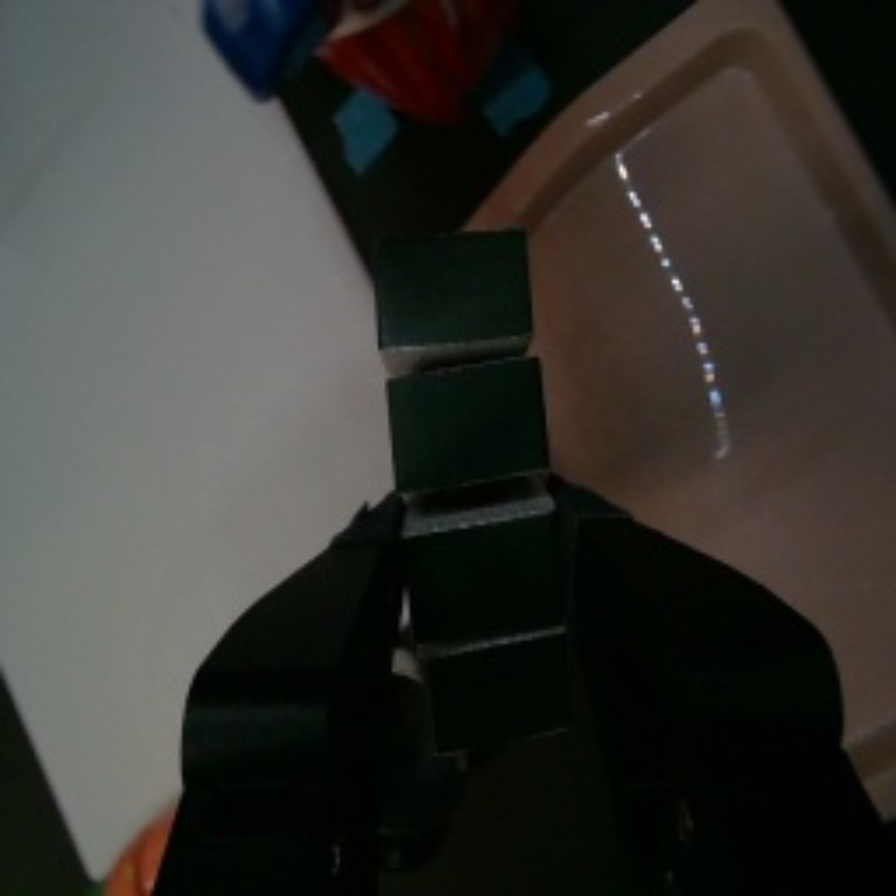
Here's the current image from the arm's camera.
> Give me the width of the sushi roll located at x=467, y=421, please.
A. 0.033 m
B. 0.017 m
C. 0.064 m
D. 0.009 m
A. 0.033 m
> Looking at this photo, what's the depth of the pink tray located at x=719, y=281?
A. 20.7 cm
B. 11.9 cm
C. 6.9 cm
A. 20.7 cm
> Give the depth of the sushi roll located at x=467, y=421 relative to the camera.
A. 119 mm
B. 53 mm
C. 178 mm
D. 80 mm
A. 119 mm
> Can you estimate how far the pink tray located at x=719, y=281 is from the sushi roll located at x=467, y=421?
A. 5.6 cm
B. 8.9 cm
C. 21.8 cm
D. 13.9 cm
D. 13.9 cm
